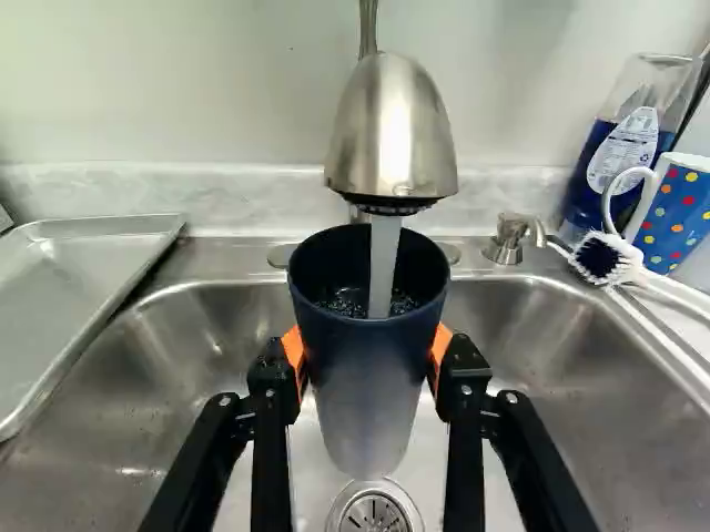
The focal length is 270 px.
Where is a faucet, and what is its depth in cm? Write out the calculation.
Location: (504, 249)
Opposite edges: (505, 264), (529, 216)
Apparent span = √((529 - 505)² + (264 - 216)²) = 54 px
Physical span ≈ 7.3 cm
Distance from the camera = focal length × physical span / apparent span = 270 × 7.3 / 54 = 36.5 cm
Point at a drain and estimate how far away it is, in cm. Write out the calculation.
Location: (375, 504)
Opposite edges: (333, 505), (414, 505)
Apparent span = 414 - 333 = 81 px
Physical span ≈ 9.8 cm
Distance from the camera = focal length × physical span / apparent span = 270 × 9.8 / 81 = 32.7 cm
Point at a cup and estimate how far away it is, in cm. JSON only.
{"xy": [669, 222], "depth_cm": 29.5}
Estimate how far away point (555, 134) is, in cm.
39.0
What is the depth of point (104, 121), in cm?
33.9
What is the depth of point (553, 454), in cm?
9.5
